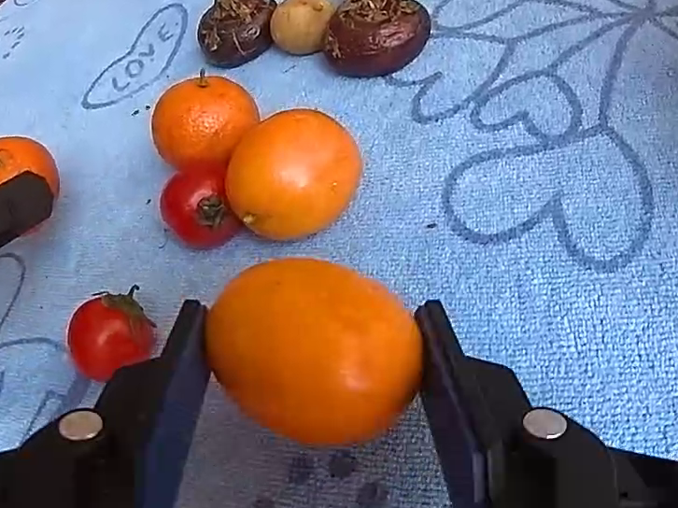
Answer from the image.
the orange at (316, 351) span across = 4 centimeters.
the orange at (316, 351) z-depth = 10 centimeters.
